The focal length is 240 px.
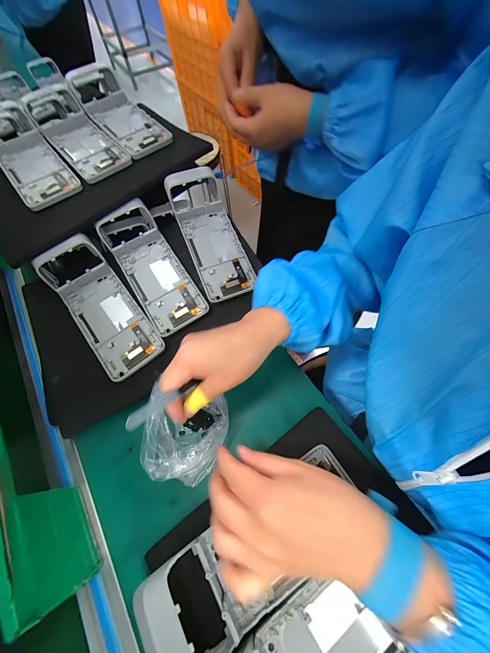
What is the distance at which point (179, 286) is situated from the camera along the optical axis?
360 millimetres

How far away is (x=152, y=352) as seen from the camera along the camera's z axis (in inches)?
13.04

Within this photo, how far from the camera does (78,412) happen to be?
31.7 cm

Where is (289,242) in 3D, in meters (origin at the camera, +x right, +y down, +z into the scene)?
(0.141, -0.263, 0.764)

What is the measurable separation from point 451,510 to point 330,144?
41.4 centimetres

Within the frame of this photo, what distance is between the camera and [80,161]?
391 mm

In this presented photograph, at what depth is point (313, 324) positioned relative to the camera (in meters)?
0.246

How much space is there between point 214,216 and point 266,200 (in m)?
0.267

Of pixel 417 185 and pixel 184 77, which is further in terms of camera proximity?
pixel 184 77

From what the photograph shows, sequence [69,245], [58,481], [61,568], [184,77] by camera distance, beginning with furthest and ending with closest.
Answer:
1. [184,77]
2. [69,245]
3. [58,481]
4. [61,568]

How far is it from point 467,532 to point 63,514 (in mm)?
356

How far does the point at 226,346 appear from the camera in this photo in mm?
219

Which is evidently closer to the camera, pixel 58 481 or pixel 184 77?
pixel 58 481

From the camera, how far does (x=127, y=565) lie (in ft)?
0.855

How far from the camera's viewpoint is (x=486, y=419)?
150 mm

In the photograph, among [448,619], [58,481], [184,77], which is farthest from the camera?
[184,77]

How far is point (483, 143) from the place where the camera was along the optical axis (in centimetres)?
13.6

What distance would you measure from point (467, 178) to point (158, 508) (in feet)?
1.304

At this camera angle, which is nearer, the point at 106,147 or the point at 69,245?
the point at 69,245

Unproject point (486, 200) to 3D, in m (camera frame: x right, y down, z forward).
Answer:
(0.143, -0.074, 0.143)

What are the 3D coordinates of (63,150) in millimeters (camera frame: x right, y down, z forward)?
(-305, -295, 407)

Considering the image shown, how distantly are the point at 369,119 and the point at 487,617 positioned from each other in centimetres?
42.9

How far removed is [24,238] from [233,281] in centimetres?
30.9
